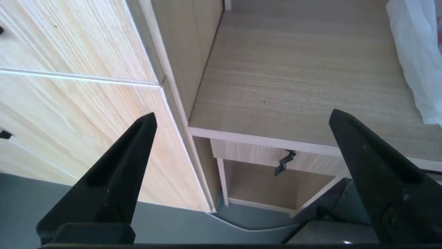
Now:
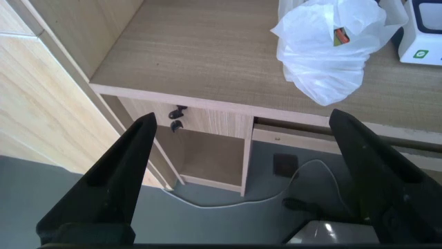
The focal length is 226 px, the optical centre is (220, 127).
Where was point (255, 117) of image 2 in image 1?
hidden
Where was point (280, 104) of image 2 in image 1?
[428, 153]
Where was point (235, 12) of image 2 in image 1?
[330, 35]
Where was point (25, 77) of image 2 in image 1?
[113, 121]
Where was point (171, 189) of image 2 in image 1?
[215, 211]
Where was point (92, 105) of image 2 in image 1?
[181, 148]
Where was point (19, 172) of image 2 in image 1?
[47, 194]
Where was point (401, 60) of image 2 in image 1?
out of view
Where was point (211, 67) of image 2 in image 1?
[329, 105]
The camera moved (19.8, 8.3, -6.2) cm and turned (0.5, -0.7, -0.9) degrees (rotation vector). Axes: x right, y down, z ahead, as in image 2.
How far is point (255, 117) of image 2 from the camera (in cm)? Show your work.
Same point in image 1: hidden, so can't triangulate
Depth by eye: about 44.6 cm
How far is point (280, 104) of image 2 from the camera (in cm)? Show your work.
Same point in image 1: (428, 153)
Lens distortion: small
With the camera's turn undone = (428, 153) rotated by (-0.5, 0.7, 0.9) degrees = (433, 159)
Parallax in x = 433 - 280 = 153 px
Pixels from centre = 433 - 220 = 213 px
Depth = (focal length * move right - pixels from centre * move ahead) / parallax = (226 * 19.8 - 213 * (-6.2)) / 153 = (4474.8 - (-1320.6)) / 153 = 5795.4 / 153 = 37.9 cm
